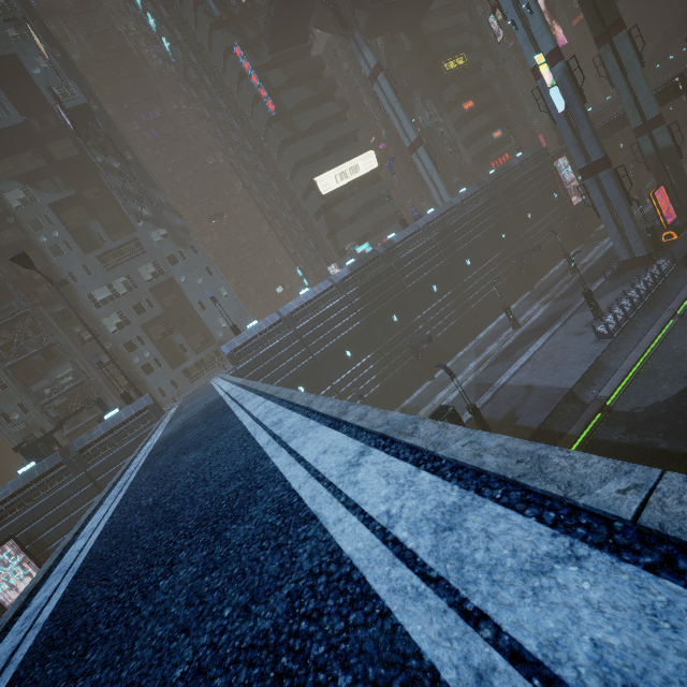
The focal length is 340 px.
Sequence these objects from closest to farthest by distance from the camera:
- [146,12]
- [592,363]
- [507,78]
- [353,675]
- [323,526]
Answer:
[353,675]
[323,526]
[592,363]
[146,12]
[507,78]

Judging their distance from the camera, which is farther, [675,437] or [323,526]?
[675,437]

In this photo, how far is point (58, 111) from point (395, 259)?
36397mm

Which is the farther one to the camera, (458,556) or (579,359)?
(579,359)

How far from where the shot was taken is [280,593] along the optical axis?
6.56 ft

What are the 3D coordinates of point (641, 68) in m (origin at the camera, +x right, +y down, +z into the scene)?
(26.80, -24.77, 30.91)

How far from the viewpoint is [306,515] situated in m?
2.56

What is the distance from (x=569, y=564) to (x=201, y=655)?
1.99 m

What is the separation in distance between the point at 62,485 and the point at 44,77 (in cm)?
3853

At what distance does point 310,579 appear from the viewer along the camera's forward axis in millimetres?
1961

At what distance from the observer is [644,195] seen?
4841cm

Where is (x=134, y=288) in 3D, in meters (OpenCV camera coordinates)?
(-23.15, -6.13, 38.09)

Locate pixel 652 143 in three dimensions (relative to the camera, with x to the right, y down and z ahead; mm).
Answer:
(29480, -19124, 32812)

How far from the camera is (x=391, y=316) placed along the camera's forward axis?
112 ft

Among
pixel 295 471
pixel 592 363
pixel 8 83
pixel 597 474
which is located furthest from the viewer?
pixel 8 83

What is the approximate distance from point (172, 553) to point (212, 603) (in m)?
1.35

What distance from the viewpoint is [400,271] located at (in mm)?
34562

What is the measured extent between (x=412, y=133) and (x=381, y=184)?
8846 mm

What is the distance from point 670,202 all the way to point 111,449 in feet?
170

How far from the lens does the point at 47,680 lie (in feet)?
8.57

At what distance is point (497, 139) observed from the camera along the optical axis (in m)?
54.7

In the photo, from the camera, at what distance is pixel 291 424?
4832 mm

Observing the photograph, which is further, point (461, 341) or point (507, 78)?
point (507, 78)
